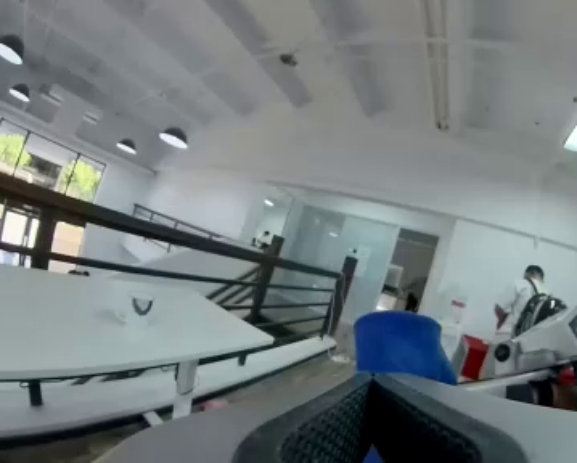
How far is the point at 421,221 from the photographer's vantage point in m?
4.398

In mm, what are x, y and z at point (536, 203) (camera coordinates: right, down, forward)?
(3028, -459, 2041)

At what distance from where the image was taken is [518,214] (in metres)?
2.150

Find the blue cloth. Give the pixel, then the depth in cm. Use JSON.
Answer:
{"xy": [402, 344], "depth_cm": 13.7}

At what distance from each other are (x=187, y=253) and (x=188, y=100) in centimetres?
402.3

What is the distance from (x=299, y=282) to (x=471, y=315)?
3.553 meters

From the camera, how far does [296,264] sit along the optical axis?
90.21 inches

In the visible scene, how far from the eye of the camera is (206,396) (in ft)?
4.844

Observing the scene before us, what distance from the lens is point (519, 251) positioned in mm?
2053

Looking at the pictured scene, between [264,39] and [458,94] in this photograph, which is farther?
[264,39]

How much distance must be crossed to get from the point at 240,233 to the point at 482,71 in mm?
4519

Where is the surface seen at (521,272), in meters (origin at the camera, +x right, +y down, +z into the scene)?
(2.686, 0.441, 1.972)

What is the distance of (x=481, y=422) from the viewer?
0.045 meters

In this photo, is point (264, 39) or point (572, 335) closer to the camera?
point (572, 335)

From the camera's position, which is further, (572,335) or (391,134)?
(391,134)

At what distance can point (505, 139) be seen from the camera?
8.029 ft

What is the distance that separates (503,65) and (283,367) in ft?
12.702

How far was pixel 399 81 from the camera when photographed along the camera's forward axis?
285.9cm
